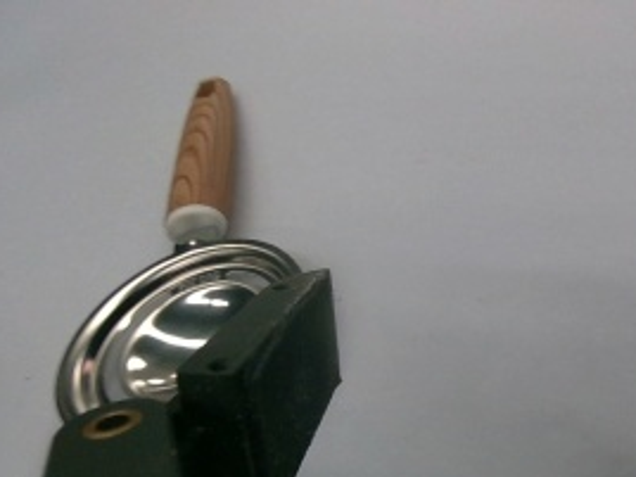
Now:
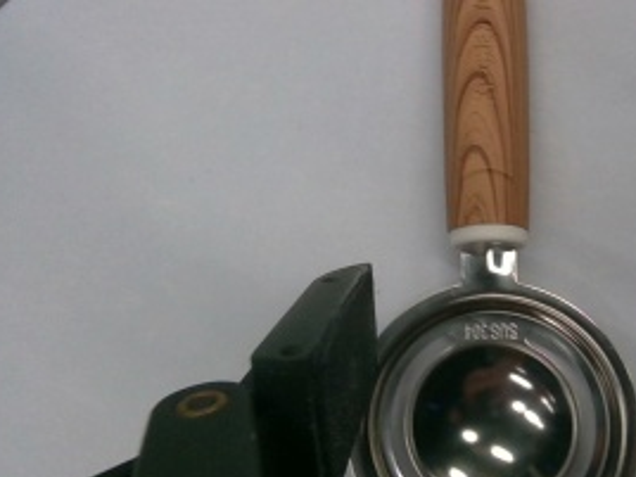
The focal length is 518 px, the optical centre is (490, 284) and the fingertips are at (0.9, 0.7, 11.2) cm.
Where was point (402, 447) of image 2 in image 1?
[116, 375]
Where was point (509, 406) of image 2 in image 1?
[210, 323]
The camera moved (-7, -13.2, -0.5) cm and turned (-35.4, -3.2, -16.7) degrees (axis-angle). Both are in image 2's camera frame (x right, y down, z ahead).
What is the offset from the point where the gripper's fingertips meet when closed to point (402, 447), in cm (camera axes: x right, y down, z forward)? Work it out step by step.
Match in image 1: (116, 375)
Lens distortion: small
Corrected for the turn = (116, 375) rotated by (35.4, 3.2, 16.7) degrees = (143, -84)
Disparity in y = -84 - 447 = -531 px
Pixels from centre = -84 - 284 = -368 px
Depth = (focal length * move down - pixels from centre * move ahead) / disparity = (518 * (-13.2) - (-368) * (-0.5)) / (-531) = (-6837.6 - 184) / (-531) = -7021.6 / (-531) = 13.2 cm
Right of the camera = (x - centre x) * depth / focal length = (402 - 490) * 13.2 / 518 = -2.2 cm
Down from the camera = (y - centre y) * depth / focal length = (447 - 284) * 13.2 / 518 = 4.2 cm
From the fingertips = (right, down, depth) - fingertips = (-2.2, 4.2, 13.2) - (0.9, 0.7, 11.2) = (-3.1, 3.5, 2.0) cm
If I closed now, would that point be between the fingertips? no
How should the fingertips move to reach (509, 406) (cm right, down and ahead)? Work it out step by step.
Match in image 1: (210, 323)
Lens distortion: small
Corrected for the turn = (210, 323) rotated by (35.4, 3.2, 16.7) degrees = (244, -122)
Disparity in y = -122 - 406 = -528 px
Pixels from centre = -122 - 284 = -406 px
Depth = (focal length * move down - pixels from centre * move ahead) / disparity = (518 * (-13.2) - (-406) * (-0.5)) / (-528) = (-6837.6 - 203) / (-528) = -7040.6 / (-528) = 13.3 cm
Right of the camera = (x - centre x) * depth / focal length = (509 - 490) * 13.3 / 518 = 0.5 cm
Down from the camera = (y - centre y) * depth / focal length = (406 - 284) * 13.3 / 518 = 3.1 cm
From the fingertips = (right, down, depth) - fingertips = (0.5, 3.1, 13.3) - (0.9, 0.7, 11.2) = (-0.4, 2.4, 2.1) cm
If I closed now, would that point be between the fingertips? no
